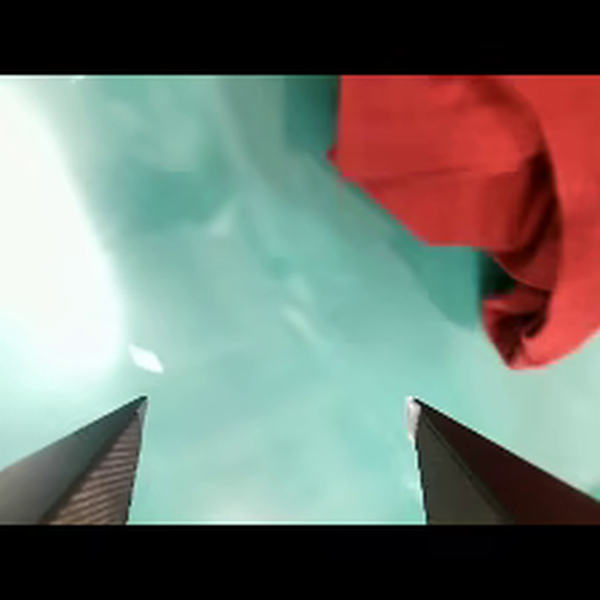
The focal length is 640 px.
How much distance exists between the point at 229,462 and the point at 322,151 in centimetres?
16.1

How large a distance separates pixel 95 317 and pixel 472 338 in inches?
7.50

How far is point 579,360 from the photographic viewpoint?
0.363 m

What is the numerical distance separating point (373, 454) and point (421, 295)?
93mm

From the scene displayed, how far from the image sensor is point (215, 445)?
323 millimetres

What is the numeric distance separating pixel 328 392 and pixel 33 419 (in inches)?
5.56

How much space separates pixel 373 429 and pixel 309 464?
3.9 centimetres

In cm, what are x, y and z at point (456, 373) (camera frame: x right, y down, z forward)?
(9.4, 3.4, 34.3)

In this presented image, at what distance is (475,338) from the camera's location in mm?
338

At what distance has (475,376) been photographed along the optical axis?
347 mm

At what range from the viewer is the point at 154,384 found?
0.301m

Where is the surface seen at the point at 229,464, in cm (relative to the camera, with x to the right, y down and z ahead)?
(-2.6, 7.9, 32.9)

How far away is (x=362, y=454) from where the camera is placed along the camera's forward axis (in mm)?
349

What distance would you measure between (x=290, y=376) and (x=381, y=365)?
0.048m

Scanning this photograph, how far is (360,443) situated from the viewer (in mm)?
345

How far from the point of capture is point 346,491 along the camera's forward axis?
35.6 cm

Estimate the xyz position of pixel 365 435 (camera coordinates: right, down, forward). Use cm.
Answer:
(4.6, 6.7, 34.4)

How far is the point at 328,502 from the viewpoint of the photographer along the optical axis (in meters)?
0.355
